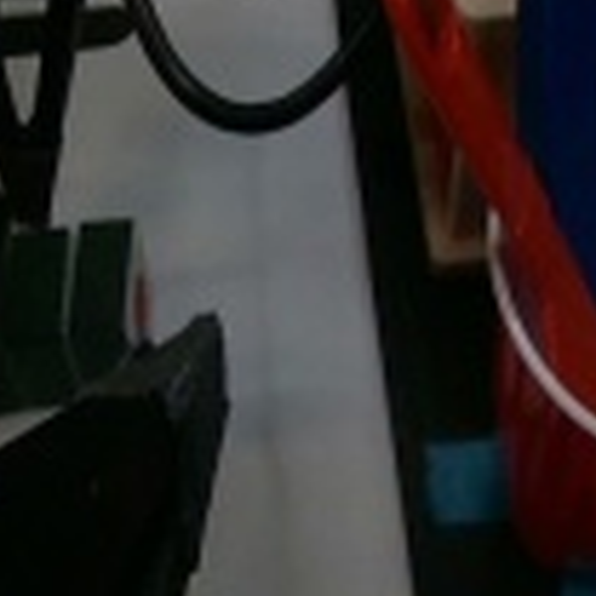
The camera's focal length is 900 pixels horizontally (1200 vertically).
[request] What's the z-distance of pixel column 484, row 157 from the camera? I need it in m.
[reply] 0.229 m
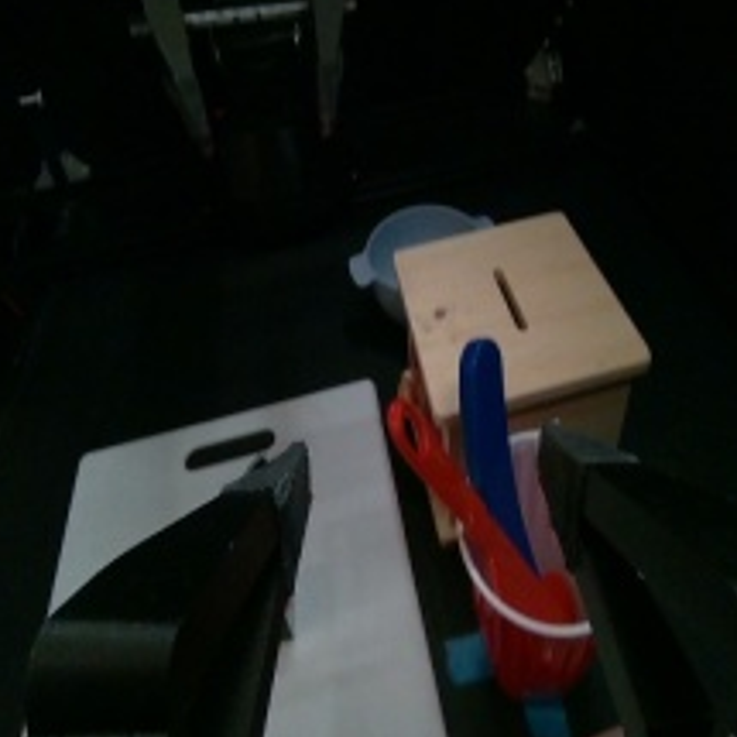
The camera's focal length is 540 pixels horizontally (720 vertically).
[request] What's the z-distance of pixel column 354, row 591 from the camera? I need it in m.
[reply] 0.401 m
